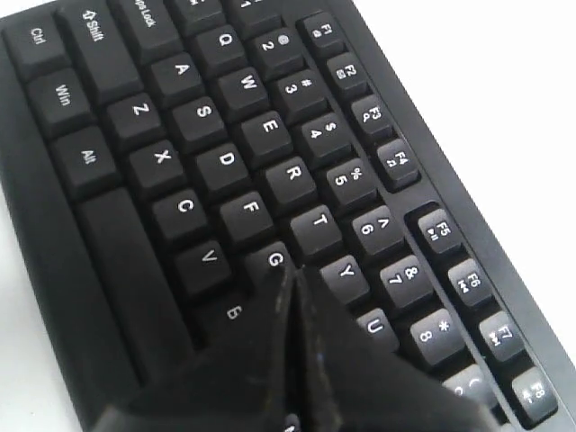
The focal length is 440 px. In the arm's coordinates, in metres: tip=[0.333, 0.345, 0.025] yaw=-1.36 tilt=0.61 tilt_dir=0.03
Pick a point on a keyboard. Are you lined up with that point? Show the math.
Keyboard: pixel (194, 146)
Going straight down, the gripper lands at: (283, 320)
Offset right in the picture: about -0.031 m
Offset up in the picture: about 0.057 m
Picture right, in the arm's axes = (cos(yaw), sin(yaw)) = (cos(-1.36), sin(-1.36)) = (0.209, -0.978)
Picture up, in the arm's axes = (-sin(yaw), cos(yaw)) = (0.978, 0.209)
Move = offset right * picture right + offset up * picture up = -0.031 * (0.209, -0.978) + 0.057 * (0.978, 0.209) = (0.049, 0.042) m
New position = tip + move = (0.333, 0.345) + (0.049, 0.042) = (0.382, 0.387) m
Length of the move = sqrt(0.049^2 + 0.042^2) = 0.065 m
Lined up (within 0.02 m)? 0.065 >= 0.02, so no
